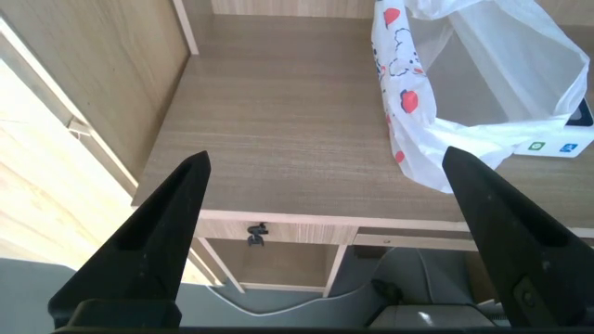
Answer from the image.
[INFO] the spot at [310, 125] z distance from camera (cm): 48.6
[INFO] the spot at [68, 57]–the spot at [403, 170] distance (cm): 42.3
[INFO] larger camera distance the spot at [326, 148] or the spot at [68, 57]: spot at [326, 148]
